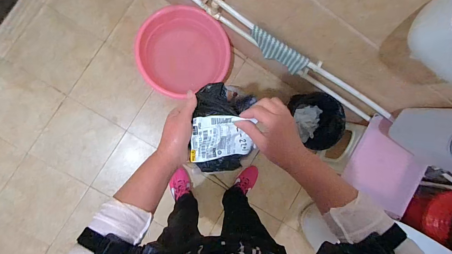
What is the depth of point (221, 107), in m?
0.381
